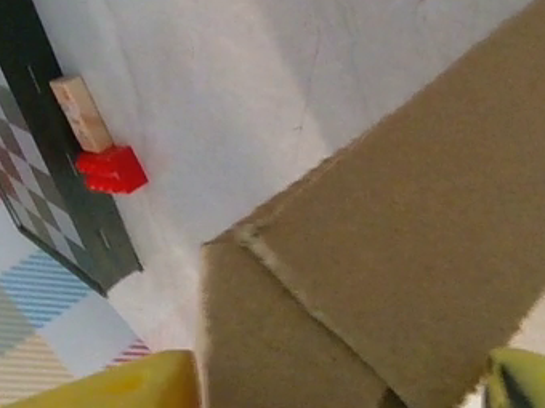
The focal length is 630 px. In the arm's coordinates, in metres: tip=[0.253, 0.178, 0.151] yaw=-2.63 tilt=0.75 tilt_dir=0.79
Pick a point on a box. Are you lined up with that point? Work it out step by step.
Box: at (363, 295)
Going straight down, the gripper lands at: (339, 381)
Gap right in the picture ≈ -0.003 m
Gap up in the picture ≈ 0.010 m
Picture right, in the arm's axes = (cos(yaw), sin(yaw)) = (cos(-2.63), sin(-2.63)) = (-0.872, -0.490)
Picture up, in the arm's axes = (-sin(yaw), cos(yaw)) = (0.490, -0.872)
Move = gap right × picture right + gap up × picture up = -0.003 × (-0.872, -0.490) + 0.010 × (0.490, -0.872) = (0.008, -0.007) m
Goal = tip + move = (0.253, 0.178) + (0.008, -0.007) = (0.261, 0.171) m
Length of the move = √(0.008² + (-0.007)²) = 0.011 m
Lined up (within 0.02 m)? 0.011 < 0.02, so yes
